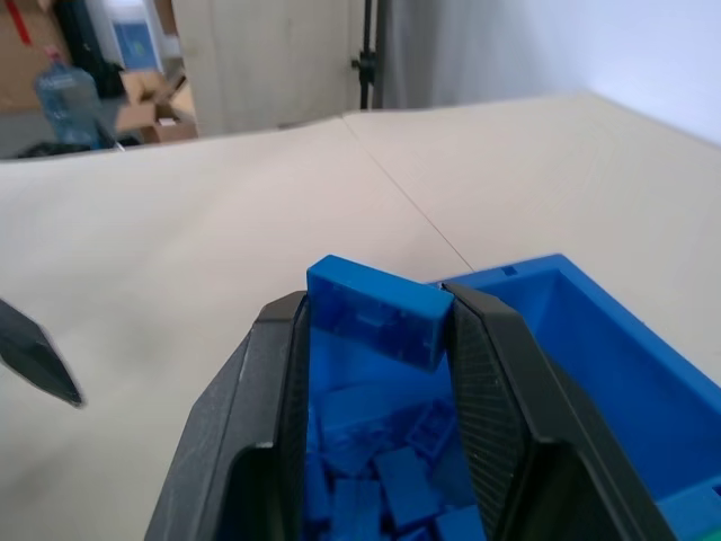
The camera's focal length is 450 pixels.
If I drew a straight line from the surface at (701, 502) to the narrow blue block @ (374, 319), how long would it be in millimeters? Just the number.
119
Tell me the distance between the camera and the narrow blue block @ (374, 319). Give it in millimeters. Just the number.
95
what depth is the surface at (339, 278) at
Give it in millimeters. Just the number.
96
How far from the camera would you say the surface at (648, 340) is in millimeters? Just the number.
177
